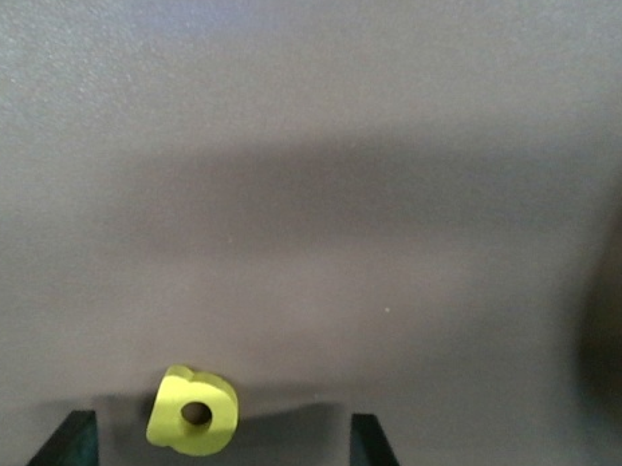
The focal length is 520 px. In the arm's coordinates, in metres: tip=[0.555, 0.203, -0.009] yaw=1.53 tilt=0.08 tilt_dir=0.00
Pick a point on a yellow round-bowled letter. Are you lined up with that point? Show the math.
Yellow round-bowled letter: at (193, 413)
Where the gripper would land: (227, 433)
Gap right in the picture ~ -0.010 m
Gap up in the picture ~ 0.009 m
Picture right, in the arm's axes = (cos(yaw), sin(yaw)) = (cos(1.53), sin(1.53)) = (0.041, 0.999)
Picture up, in the arm's axes = (-sin(yaw), cos(yaw)) = (-0.999, 0.041)
Move = gap right * picture right + gap up * picture up = -0.010 * (0.041, 0.999) + 0.009 * (-0.999, 0.041) = (-0.009, -0.010) m
New position = tip + move = (0.555, 0.203) + (-0.009, -0.010) = (0.546, 0.193) m
Distance to move = sqrt((-0.009)**2 + (-0.010)**2) = 0.013 m
Lined up (within 0.02 m)? 0.013 < 0.02, so yes
